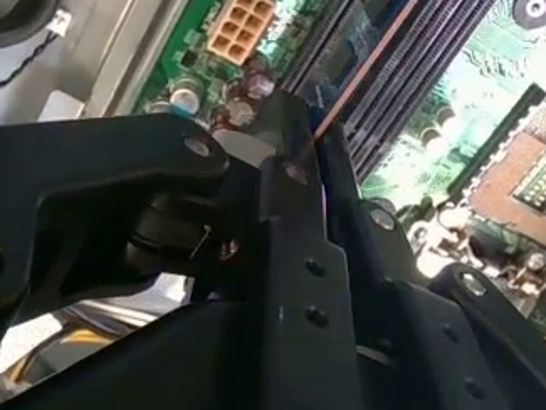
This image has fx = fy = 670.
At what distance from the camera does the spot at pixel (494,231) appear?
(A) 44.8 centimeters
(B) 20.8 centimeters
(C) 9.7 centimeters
(B)
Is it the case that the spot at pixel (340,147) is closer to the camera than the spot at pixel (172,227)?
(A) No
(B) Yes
(A)
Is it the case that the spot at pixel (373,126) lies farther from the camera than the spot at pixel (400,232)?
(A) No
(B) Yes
(B)
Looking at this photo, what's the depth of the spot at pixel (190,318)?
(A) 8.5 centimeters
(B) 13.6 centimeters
(A)
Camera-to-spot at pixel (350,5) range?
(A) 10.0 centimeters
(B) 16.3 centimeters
(B)
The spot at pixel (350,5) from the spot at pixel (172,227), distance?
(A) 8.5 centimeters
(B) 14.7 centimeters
(A)
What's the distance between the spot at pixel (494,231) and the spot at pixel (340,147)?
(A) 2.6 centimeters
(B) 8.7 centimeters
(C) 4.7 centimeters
(B)
